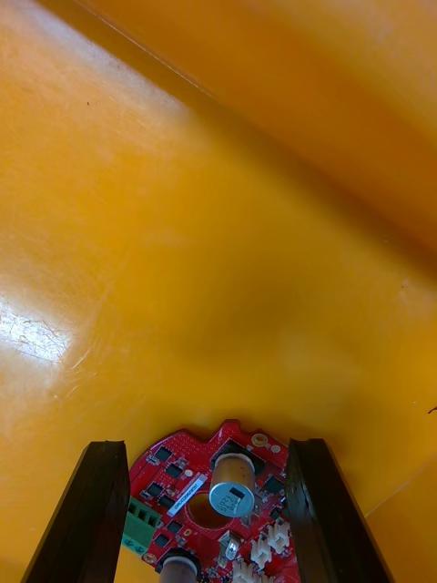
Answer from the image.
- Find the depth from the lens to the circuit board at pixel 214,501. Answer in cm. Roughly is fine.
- 12 centimeters
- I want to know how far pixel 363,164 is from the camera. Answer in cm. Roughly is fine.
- 10 centimeters
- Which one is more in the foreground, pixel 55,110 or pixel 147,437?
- pixel 55,110
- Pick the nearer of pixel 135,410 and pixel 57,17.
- pixel 57,17
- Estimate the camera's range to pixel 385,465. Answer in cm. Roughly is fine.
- 15 centimeters
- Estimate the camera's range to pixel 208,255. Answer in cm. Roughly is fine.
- 11 centimeters
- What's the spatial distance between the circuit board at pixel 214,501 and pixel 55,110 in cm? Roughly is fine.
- 13 centimeters
